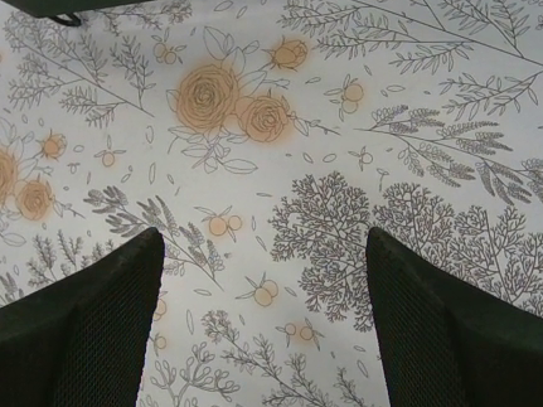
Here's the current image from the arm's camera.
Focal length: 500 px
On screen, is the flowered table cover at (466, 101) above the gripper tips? Yes
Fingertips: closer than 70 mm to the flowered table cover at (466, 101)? No
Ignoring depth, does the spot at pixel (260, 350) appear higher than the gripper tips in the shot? No
